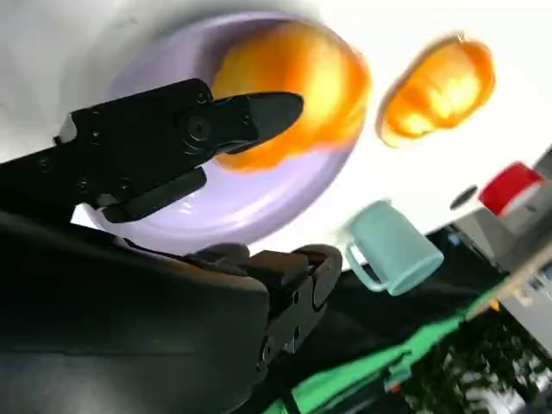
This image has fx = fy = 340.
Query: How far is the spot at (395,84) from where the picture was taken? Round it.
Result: Close to 29 cm.
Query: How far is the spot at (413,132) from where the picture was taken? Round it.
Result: Close to 29 cm.
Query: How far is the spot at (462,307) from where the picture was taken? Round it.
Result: Close to 92 cm.
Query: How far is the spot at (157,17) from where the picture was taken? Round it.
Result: Close to 16 cm.
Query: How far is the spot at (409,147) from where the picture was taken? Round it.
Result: Close to 37 cm.
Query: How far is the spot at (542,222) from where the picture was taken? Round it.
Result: Close to 190 cm.
